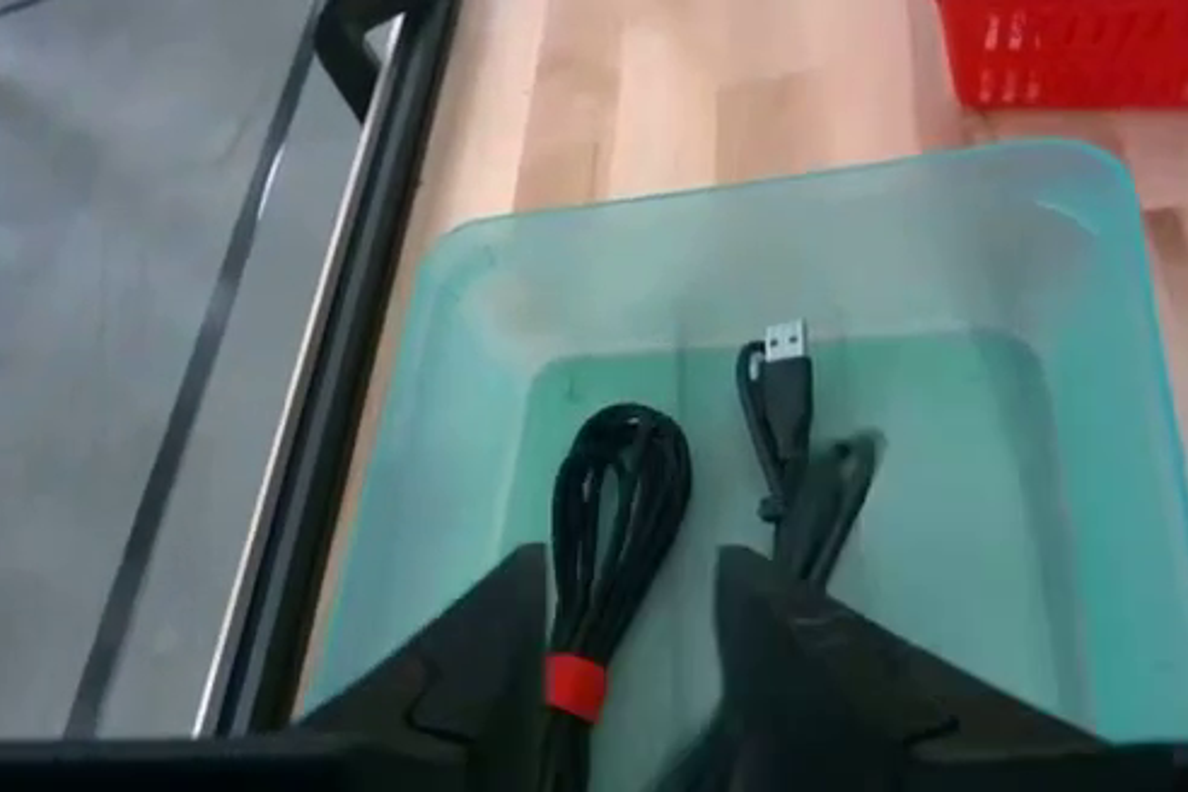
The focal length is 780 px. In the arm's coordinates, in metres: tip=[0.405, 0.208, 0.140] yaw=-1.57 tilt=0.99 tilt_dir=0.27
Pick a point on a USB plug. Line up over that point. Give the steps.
USB plug: pixel (773, 385)
Going straight down, the gripper lands at: (790, 763)
Offset right in the picture: about 0.016 m, after correcting for the viewing angle (in raw pixels, the point is left of the landing spot)
Offset up in the picture: about 0.112 m
Picture right, in the arm's axes = (cos(yaw), sin(yaw)) = (cos(-1.57), sin(-1.57)) = (0.001, -1.000)
Picture up, in the arm's axes = (-sin(yaw), cos(yaw)) = (1.000, 0.001)
Move = offset right * picture right + offset up * picture up = 0.016 * (0.001, -1.000) + 0.112 * (1.000, 0.001) = (0.112, -0.016) m
Target = tip + move = (0.405, 0.208) + (0.112, -0.016) = (0.517, 0.192) m
Length of the move = sqrt(0.112^2 + (-0.016)^2) = 0.113 m
Lined up before moving (within 0.02 m)? 0.113 >= 0.02, so no
